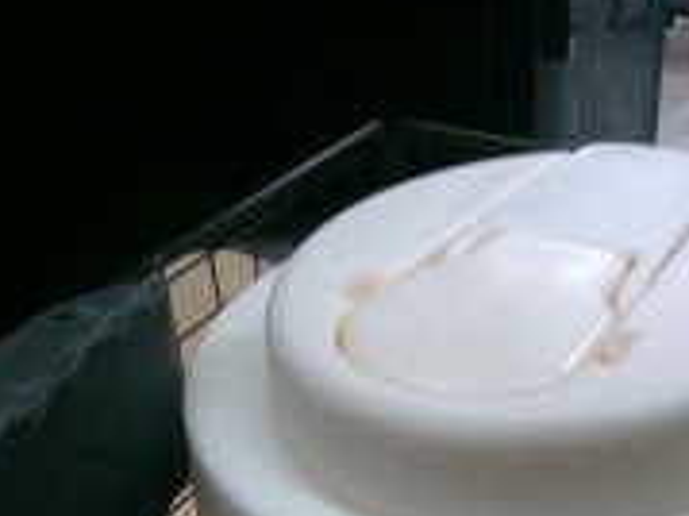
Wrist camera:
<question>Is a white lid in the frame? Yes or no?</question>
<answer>yes</answer>
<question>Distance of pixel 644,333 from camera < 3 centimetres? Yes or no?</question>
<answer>no</answer>
